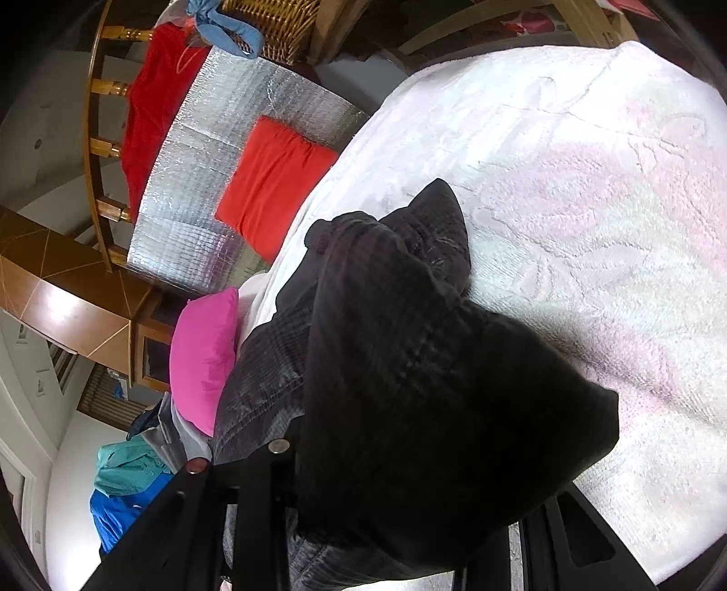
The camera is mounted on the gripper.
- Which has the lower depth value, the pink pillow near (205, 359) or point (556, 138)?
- point (556, 138)
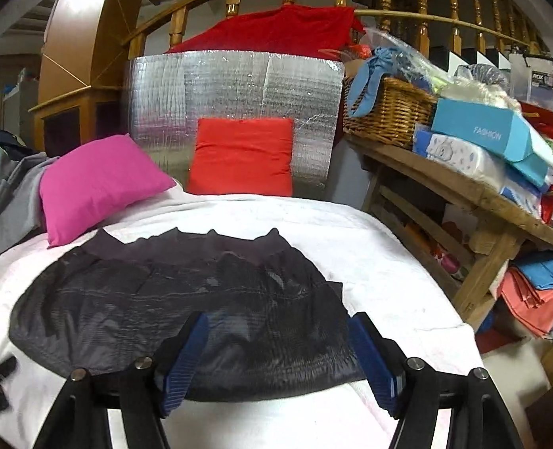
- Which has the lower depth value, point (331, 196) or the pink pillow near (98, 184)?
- the pink pillow near (98, 184)
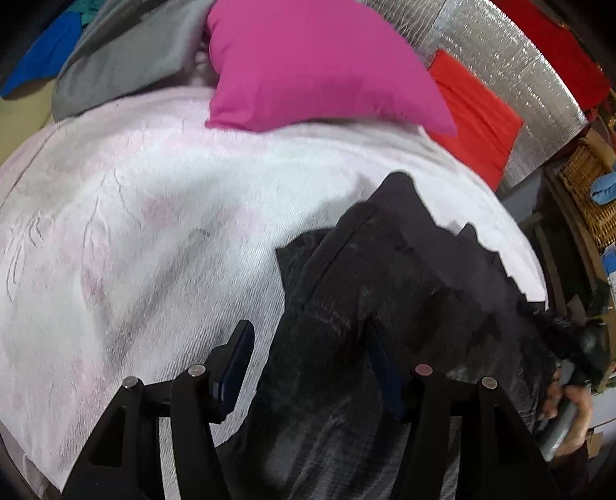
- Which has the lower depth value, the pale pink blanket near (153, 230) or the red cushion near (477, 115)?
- the pale pink blanket
